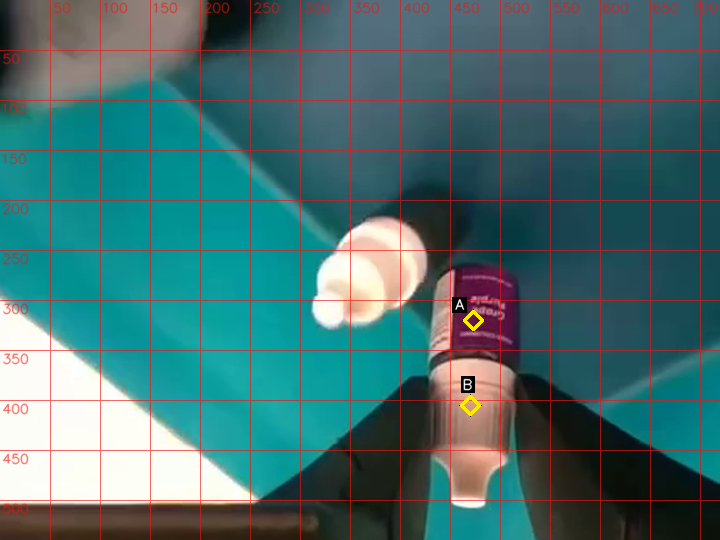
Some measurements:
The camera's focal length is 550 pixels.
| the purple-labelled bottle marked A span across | 1.6 cm |
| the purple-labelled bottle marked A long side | 4.7 cm |
